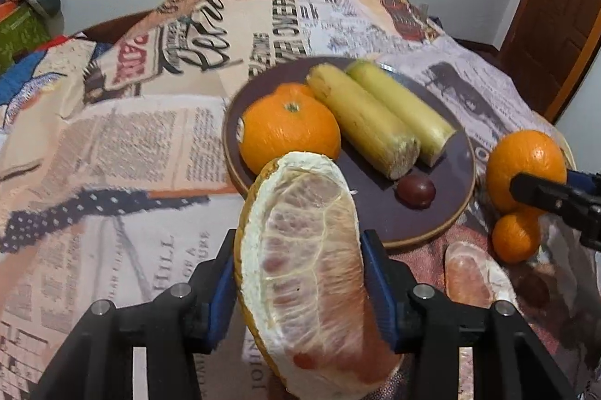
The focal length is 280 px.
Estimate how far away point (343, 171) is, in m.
0.194
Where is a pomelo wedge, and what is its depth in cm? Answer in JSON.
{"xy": [309, 318], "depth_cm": 9.0}
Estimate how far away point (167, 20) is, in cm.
44.6
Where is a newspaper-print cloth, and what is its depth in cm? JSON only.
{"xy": [109, 191], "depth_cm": 15.4}
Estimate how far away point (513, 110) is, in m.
0.302
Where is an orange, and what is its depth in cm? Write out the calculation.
Pixel: (284, 122)
Opposite edges: (237, 138), (335, 120)
Apparent size = √((335 - 237)² + (138 - 120)²) = 100 px
Physical size ≈ 6.0 cm
Distance = focal length · physical size / apparent size = 280 · 6.0 / 100 = 16.8 cm
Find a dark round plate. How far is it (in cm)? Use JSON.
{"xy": [401, 226], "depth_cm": 16.3}
